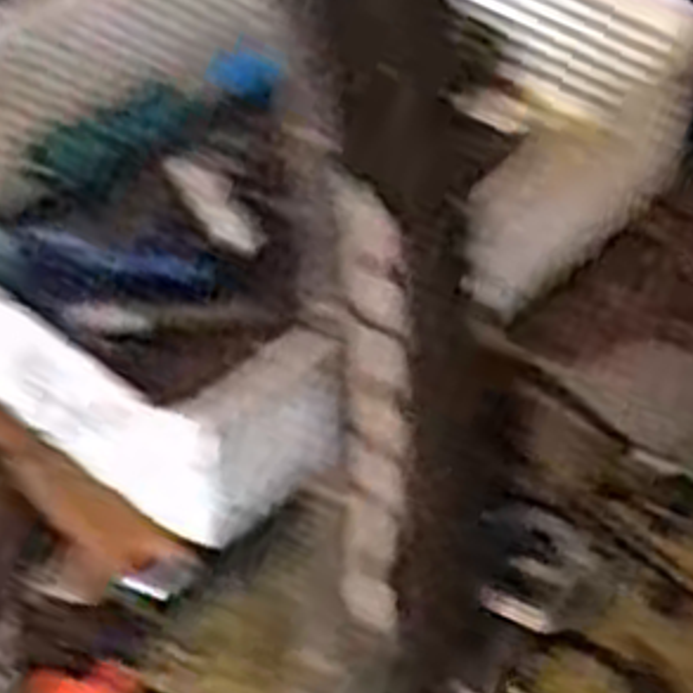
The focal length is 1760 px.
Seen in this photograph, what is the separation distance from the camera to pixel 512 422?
0.756 metres

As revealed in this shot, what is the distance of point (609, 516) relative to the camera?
2.416 feet

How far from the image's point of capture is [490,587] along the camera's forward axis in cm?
70.4

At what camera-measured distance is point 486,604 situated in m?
0.702

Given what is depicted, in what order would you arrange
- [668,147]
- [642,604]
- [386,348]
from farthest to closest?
[668,147] → [642,604] → [386,348]

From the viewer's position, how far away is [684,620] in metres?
0.706

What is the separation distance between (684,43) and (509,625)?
263mm

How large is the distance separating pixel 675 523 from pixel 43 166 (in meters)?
0.328

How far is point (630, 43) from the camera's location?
30.47 inches

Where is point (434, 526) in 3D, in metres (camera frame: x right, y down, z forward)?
(0.036, 0.073, 0.715)

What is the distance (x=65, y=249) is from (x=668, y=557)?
0.295 meters

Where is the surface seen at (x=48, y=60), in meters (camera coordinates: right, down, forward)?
(-0.137, -0.131, 0.815)

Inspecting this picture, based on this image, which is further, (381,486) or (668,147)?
(668,147)

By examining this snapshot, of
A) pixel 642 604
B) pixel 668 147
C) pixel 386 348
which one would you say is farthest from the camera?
pixel 668 147

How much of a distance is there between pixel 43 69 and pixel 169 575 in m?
0.258

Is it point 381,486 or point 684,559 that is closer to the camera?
point 381,486

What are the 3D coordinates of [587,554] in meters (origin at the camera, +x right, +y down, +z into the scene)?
(0.100, 0.086, 0.723)

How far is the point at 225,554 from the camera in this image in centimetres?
69.5

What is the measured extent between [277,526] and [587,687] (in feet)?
0.451

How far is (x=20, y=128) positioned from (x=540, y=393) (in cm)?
26.4

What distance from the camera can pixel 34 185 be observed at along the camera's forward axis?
810 millimetres

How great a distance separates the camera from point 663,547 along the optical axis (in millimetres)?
729
